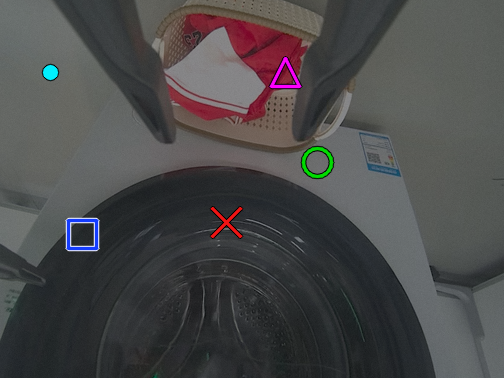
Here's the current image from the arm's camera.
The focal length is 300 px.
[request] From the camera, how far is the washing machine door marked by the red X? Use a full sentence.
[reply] The washing machine door marked by the red X is at a depth of 40 cm.
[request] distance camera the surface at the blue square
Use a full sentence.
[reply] From the viewpoint of this photo, the surface at the blue square is 34 cm away.
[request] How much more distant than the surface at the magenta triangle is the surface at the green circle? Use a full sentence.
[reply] The additional distance from the camera to the surface at the green circle, beyond the surface at the magenta triangle, is 9 cm.
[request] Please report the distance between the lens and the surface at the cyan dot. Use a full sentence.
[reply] The surface at the cyan dot has a depth from the camera of 57 cm.
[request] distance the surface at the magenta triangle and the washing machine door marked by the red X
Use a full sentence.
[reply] The distance separating the surface at the magenta triangle and the washing machine door marked by the red X is roughly 22 cm.
